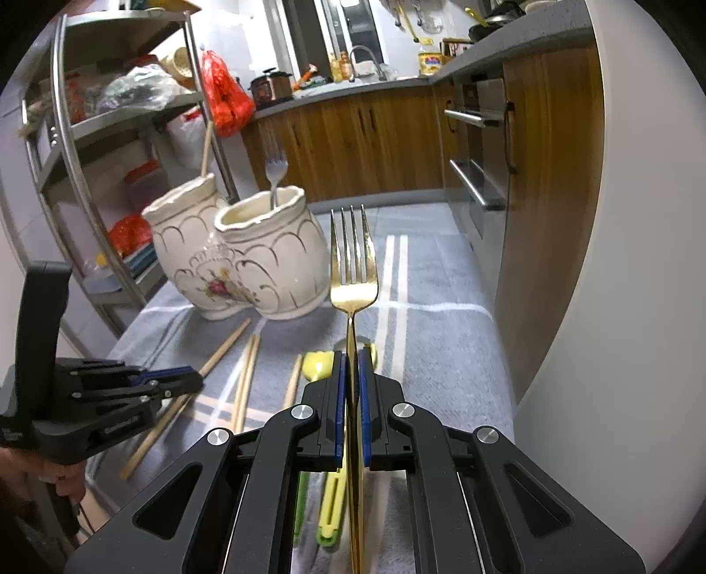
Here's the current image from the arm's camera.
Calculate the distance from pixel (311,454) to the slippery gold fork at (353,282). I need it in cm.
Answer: The direct distance between pixel (311,454) and the slippery gold fork at (353,282) works out to 10.9 cm.
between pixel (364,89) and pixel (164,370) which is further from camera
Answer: Between pixel (364,89) and pixel (164,370), the more distant from the lens is pixel (364,89).
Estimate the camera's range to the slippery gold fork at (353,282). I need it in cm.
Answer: From where the picture was taken, the slippery gold fork at (353,282) is about 16.1 cm away.
